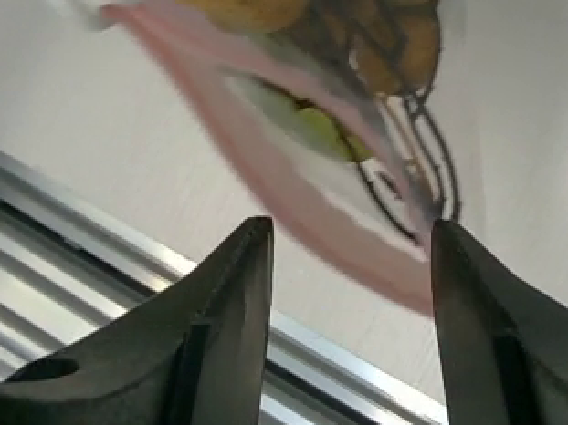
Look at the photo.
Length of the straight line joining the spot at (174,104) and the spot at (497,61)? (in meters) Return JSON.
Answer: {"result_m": 0.17}
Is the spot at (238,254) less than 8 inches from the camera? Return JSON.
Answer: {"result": true}
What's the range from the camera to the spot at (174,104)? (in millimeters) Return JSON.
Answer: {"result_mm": 393}
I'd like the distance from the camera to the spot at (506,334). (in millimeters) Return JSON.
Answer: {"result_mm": 86}
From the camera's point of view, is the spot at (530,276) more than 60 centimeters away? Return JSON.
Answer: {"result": false}
